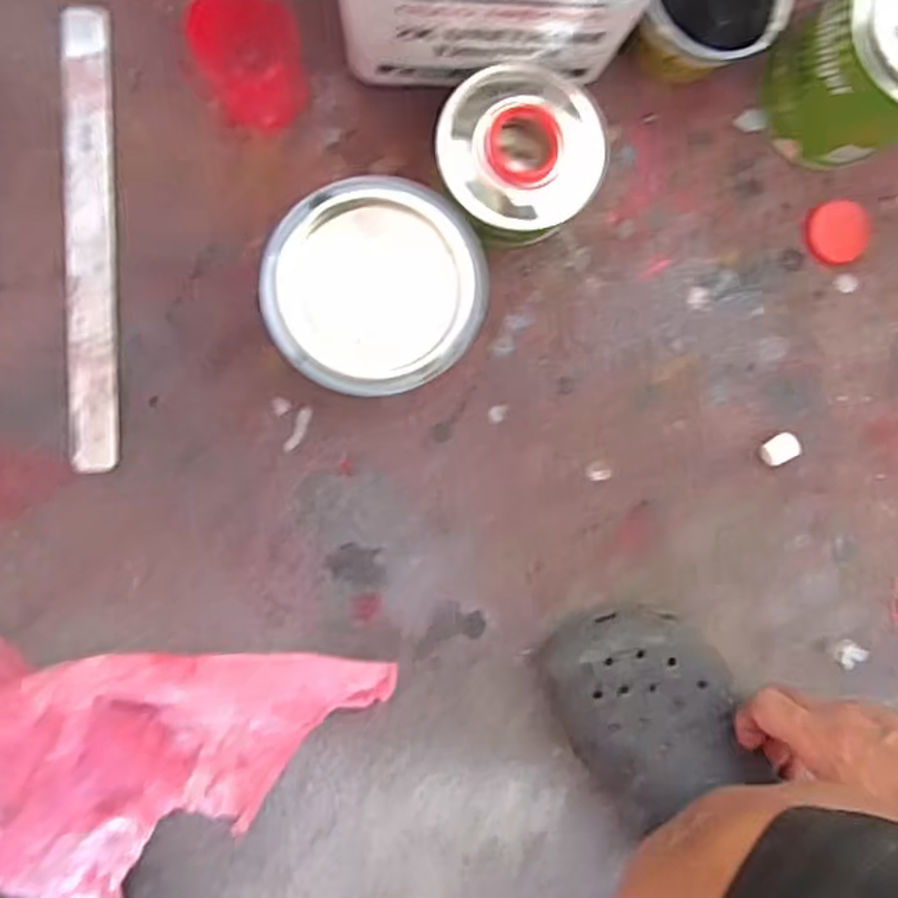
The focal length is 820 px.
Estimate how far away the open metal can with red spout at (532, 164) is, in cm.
51.5
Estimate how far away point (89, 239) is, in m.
0.51
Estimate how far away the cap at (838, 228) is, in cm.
59.4
